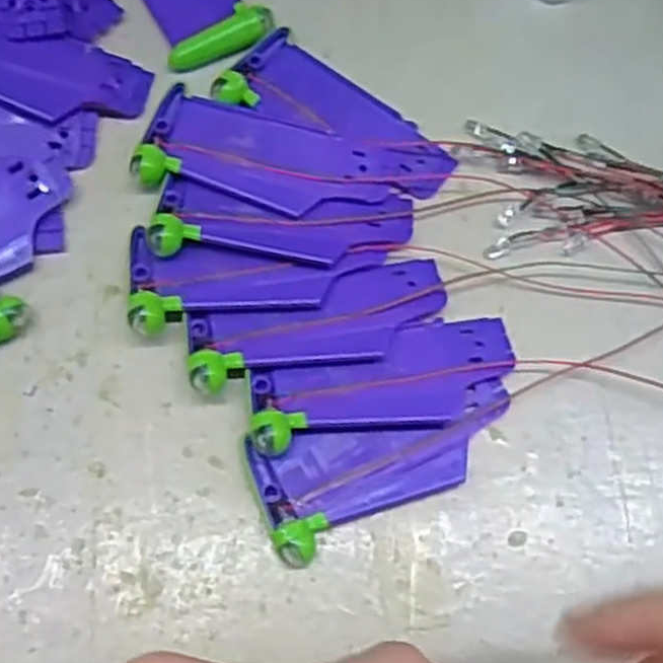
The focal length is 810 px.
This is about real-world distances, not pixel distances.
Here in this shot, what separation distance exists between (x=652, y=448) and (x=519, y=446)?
0.04 meters

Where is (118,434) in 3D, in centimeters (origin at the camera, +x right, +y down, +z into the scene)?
(-7.1, 3.4, 26.9)

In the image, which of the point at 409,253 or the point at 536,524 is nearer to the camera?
the point at 536,524

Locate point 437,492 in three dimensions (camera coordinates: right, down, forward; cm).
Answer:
(3.4, 5.2, 26.2)

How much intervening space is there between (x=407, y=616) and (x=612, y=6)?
25.7cm

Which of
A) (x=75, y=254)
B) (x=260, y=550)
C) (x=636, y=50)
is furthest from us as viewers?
(x=636, y=50)

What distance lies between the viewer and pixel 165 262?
281mm

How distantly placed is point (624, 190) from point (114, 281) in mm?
189

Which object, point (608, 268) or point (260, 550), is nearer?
point (260, 550)

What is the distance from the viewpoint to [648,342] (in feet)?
0.94

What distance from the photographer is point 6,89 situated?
0.962ft

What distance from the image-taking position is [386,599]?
25.5 cm

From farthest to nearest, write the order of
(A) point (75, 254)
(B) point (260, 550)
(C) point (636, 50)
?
(C) point (636, 50)
(A) point (75, 254)
(B) point (260, 550)

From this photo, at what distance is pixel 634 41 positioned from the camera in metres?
0.34

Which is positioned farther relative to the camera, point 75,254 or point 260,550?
point 75,254

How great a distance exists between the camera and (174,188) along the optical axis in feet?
0.95

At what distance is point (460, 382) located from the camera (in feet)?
0.90

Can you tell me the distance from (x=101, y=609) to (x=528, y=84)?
24.9cm

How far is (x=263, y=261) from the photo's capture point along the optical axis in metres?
0.28

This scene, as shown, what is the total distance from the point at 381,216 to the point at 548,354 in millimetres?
76

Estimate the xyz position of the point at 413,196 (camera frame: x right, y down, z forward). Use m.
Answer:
(0.030, -0.050, 0.302)

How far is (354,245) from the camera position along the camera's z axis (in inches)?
11.22

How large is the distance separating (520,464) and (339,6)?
0.640 ft
